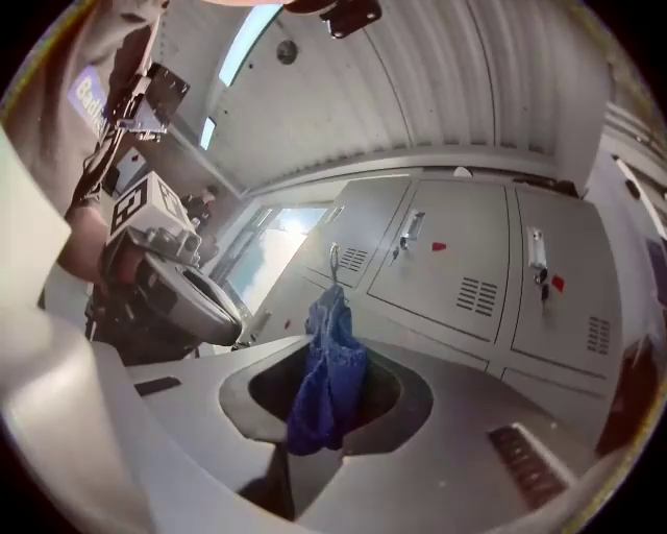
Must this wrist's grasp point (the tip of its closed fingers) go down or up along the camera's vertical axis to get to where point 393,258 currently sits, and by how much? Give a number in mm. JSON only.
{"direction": "up", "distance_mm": 63}

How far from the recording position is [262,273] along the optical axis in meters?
2.378

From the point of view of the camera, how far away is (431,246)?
0.332m

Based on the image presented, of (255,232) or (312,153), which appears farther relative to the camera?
(255,232)

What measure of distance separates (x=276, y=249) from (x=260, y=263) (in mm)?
412

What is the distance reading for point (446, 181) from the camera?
412 millimetres

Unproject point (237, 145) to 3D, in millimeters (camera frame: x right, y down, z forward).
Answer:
(-1800, -2206, 2297)

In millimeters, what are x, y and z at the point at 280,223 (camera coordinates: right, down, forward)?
(-1023, -763, 2999)

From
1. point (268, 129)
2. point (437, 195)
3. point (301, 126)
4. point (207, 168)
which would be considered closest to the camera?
point (437, 195)

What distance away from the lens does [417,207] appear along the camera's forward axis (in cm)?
42.1

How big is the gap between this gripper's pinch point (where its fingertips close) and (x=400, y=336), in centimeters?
22.8

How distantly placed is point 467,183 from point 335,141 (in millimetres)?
1687

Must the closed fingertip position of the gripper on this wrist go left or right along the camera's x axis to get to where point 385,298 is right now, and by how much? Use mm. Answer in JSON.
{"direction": "right", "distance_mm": 122}

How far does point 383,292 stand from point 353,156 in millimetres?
1833

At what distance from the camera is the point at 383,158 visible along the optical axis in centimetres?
139.5

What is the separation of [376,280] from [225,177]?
451.6 centimetres

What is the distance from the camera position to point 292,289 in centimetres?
50.6

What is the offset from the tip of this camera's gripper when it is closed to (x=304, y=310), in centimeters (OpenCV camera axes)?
(-7.0, 8.3, 32.2)

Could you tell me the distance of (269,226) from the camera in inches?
127.79

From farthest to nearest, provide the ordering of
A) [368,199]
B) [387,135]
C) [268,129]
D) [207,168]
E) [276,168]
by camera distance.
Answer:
[207,168] > [276,168] > [268,129] > [387,135] > [368,199]

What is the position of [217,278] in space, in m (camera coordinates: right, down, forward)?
(-2.695, 0.401, 3.198)

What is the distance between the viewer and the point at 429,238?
346 mm

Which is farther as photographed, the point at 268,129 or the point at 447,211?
the point at 268,129

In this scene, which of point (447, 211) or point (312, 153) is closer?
point (447, 211)

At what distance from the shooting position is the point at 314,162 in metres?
1.992

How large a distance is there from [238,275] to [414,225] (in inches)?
128.12

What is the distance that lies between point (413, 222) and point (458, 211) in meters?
0.126
